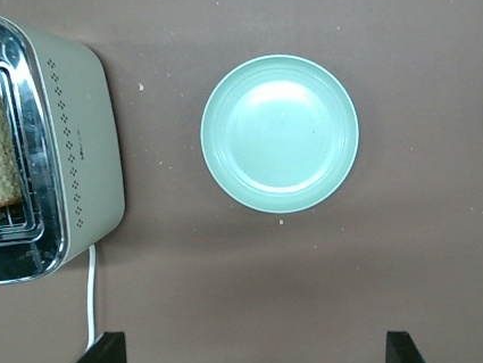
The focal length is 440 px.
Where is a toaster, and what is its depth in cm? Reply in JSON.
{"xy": [48, 77], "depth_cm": 41.2}
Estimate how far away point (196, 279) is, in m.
0.606
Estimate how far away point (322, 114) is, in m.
0.567
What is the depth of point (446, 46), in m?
0.566
